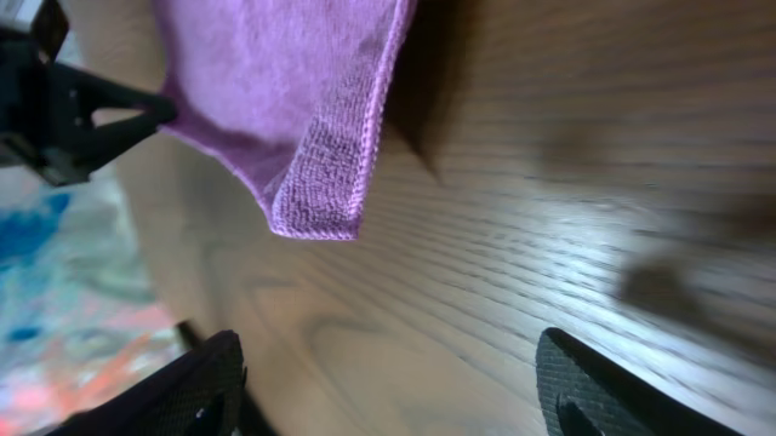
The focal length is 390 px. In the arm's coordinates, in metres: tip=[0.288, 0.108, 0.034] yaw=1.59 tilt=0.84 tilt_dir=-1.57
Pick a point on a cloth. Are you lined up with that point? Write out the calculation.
Cloth: at (281, 62)
Where the gripper would land, going straight down: (501, 285)
Gap right in the image ≈ -0.127 m
Gap up in the image ≈ 0.061 m
Image right, in the arm's axes = (cos(yaw), sin(yaw)) = (cos(1.59), sin(1.59)) = (-0.019, 1.000)
Image up, in the arm's axes = (-sin(yaw), cos(yaw)) = (-1.000, -0.019)
Move = gap right · image right + gap up · image up = -0.127 · (-0.019, 1.000) + 0.061 · (-1.000, -0.019) = (-0.059, -0.128) m
Target = tip + move = (0.288, 0.108) + (-0.059, -0.128) = (0.229, -0.020) m
Distance to move = √((-0.059)² + (-0.128)²) = 0.141 m
Lined up (within 0.02 m)? 0.141 ≥ 0.02, so no
